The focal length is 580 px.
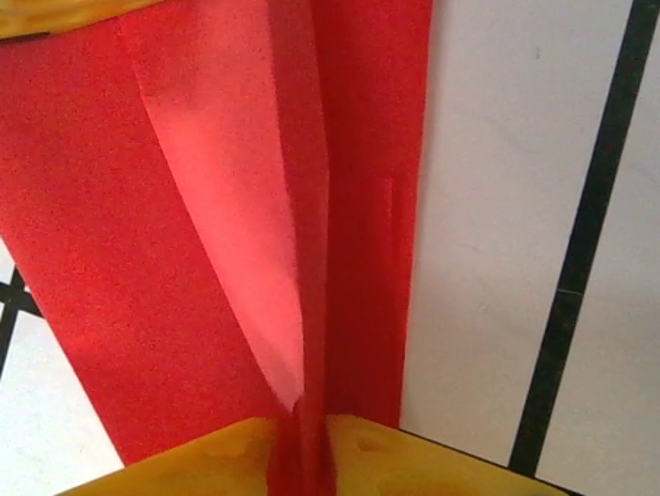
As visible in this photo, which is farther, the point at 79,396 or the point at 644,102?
the point at 79,396

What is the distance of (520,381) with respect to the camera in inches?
3.54

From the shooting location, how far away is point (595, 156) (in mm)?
89

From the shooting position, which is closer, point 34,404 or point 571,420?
point 571,420

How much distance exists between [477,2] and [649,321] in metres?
0.056

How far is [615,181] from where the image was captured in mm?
88

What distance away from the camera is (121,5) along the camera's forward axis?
93mm

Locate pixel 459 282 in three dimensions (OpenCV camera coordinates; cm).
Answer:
(2.0, 0.5, 9.3)

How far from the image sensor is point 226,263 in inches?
3.88

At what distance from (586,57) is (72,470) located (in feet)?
0.382

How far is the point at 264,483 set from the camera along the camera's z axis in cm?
7.1

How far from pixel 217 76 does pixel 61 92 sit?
0.036m

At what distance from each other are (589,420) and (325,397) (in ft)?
0.128

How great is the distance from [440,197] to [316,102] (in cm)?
2.5

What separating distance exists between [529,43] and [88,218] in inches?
3.29

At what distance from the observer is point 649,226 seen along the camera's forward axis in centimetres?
8.7

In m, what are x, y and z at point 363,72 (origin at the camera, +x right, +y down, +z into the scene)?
(0.005, -0.029, 0.094)

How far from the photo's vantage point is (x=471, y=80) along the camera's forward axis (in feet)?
0.309

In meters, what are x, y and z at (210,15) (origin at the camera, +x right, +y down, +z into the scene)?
(-0.021, -0.040, 0.097)

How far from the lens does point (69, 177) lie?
0.355 ft
